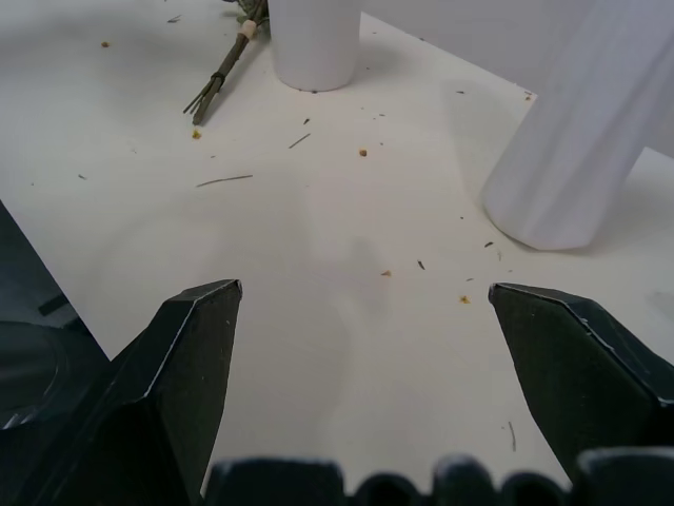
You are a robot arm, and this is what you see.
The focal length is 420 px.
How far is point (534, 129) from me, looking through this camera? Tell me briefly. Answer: Point (534, 129) has a depth from the camera of 9.1 inches.
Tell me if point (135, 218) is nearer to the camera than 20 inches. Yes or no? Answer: yes
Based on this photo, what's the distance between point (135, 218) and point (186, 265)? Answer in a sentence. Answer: Measured point to point, point (135, 218) and point (186, 265) are 2.1 inches apart.
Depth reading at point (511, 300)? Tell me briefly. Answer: The camera depth at point (511, 300) is 3.7 inches.
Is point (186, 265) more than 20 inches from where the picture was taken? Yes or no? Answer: no
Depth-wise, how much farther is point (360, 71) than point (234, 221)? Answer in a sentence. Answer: Subtracting the depth of point (234, 221) from that of point (360, 71) gives 4.9 inches.
